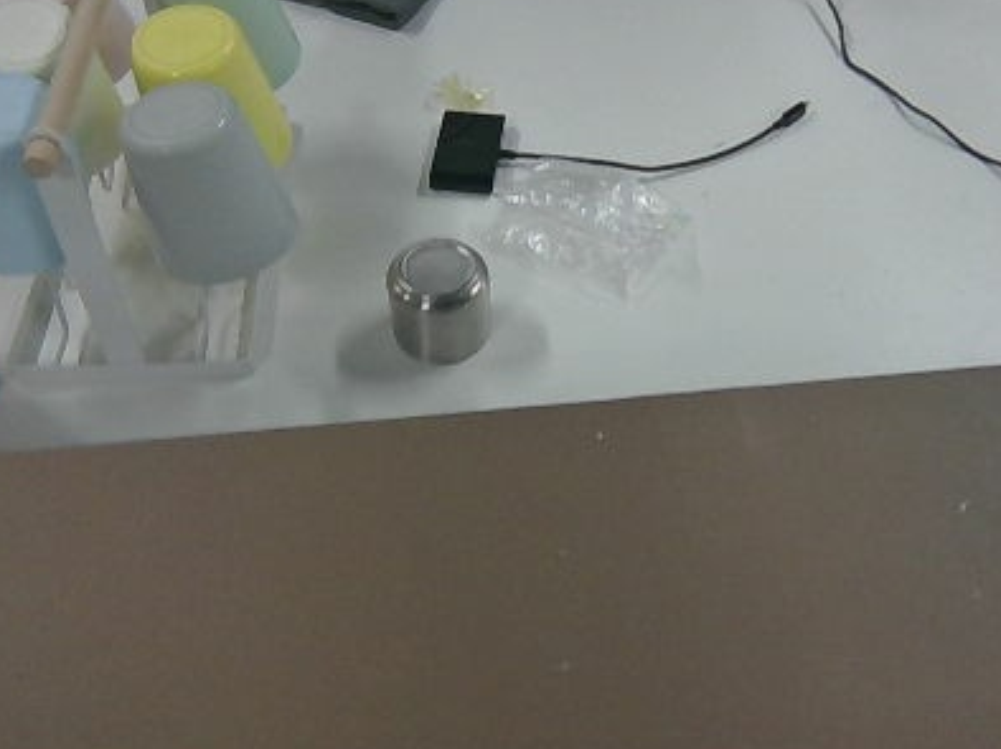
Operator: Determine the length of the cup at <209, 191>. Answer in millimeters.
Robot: About 103 millimeters
